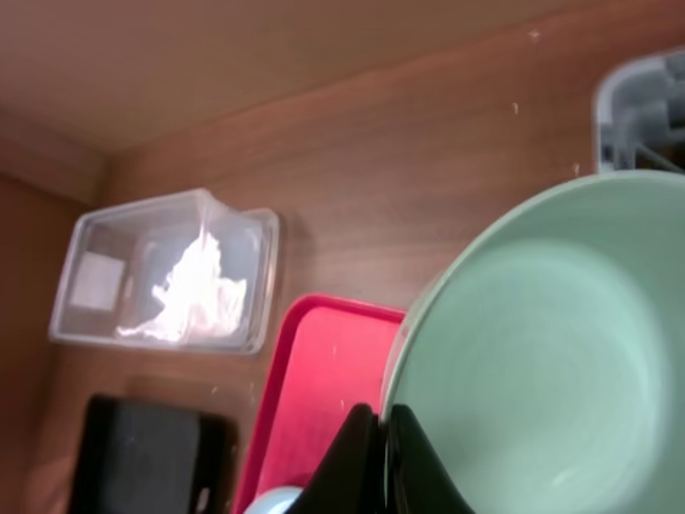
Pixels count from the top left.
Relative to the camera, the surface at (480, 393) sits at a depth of 4.7 inches.
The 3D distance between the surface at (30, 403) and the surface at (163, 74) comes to 24.1 inches.
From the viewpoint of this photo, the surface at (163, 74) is 26.0 inches away.
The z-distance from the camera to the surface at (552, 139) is 16.5 inches.
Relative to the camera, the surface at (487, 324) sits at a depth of 4.7 inches.
